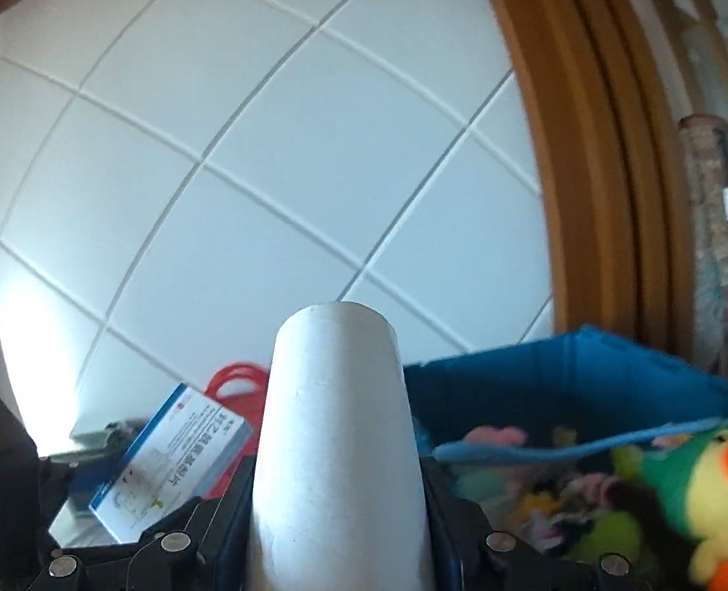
Input: Looking at this photo, would you say the surface at (261, 561) is nearer to the camera than the surface at (515, 222)? True or false?
Output: true
Input: Looking at this photo, would you say the surface at (168, 549) is nearer to the camera than the surface at (219, 410)? True or false?
Output: true
Input: How far back from the lens is the surface at (73, 417), in cm? Number only.
Output: 77.3
Input: If I'm looking through this camera, how far away is the surface at (564, 208), in cm? Number only.
Output: 79.9
Input: Along the viewing direction, how far away is the surface at (600, 317), in cm? Number only.
Output: 84.1
Input: Distance of the surface at (261, 561) relative to the surface at (73, 417), in cm? Number only.
Output: 103.0
